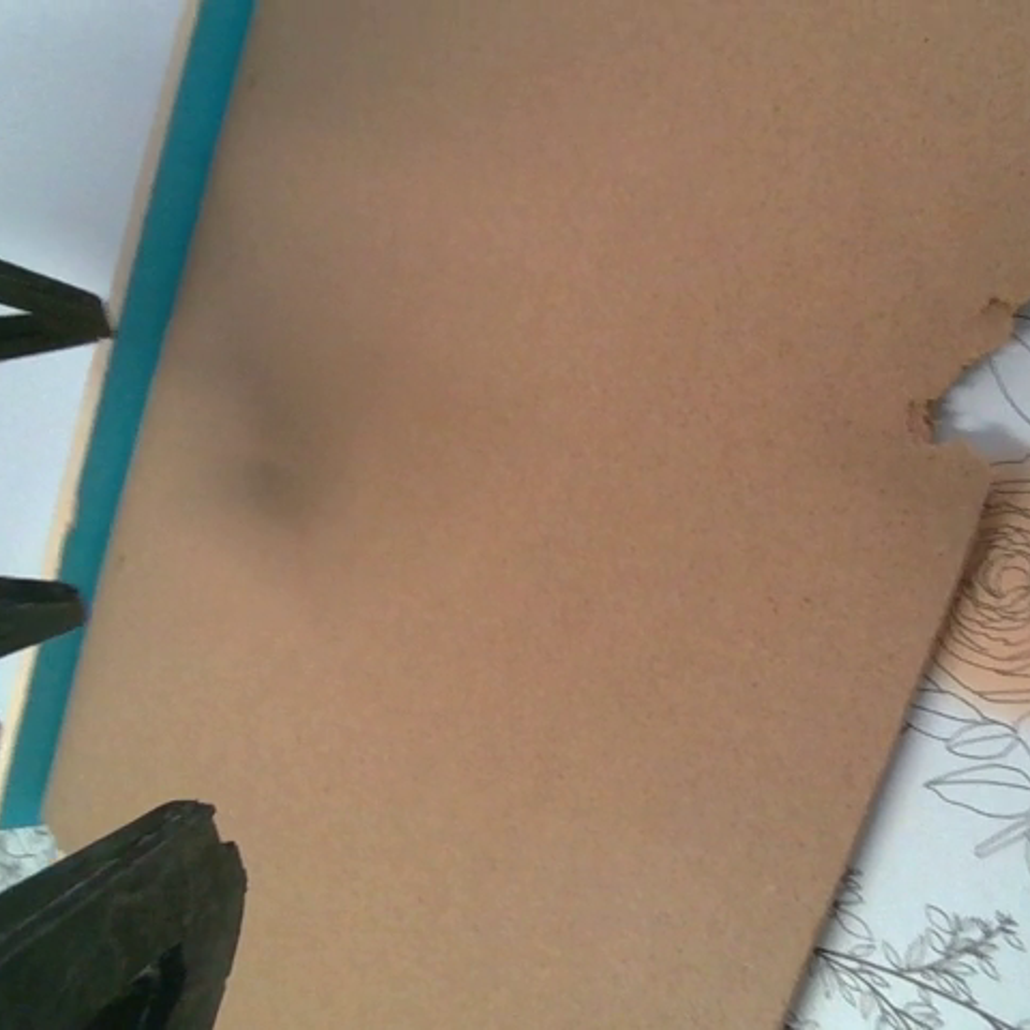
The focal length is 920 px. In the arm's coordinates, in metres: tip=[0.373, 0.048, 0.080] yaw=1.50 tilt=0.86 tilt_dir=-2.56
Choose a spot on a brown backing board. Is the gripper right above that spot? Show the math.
Brown backing board: pixel (550, 516)
Spot straight below the gripper: (919, 800)
Error right in the picture ≈ -0.080 m
Error up in the picture ≈ 0.058 m
Picture right, in the arm's axes = (cos(yaw), sin(yaw)) = (cos(1.50), sin(1.50)) = (0.071, 0.997)
Picture up, in the arm's axes = (-sin(yaw), cos(yaw)) = (-0.997, 0.071)
Move = error right * picture right + error up * picture up = -0.080 * (0.071, 0.997) + 0.058 * (-0.997, 0.071) = (-0.064, -0.076) m
Goal = tip + move = (0.373, 0.048) + (-0.064, -0.076) = (0.309, -0.028) m
Length of the move = sqrt((-0.064)^2 + (-0.076)^2) = 0.099 m
Lined up (within 0.02 m)? 0.099 >= 0.02, so no
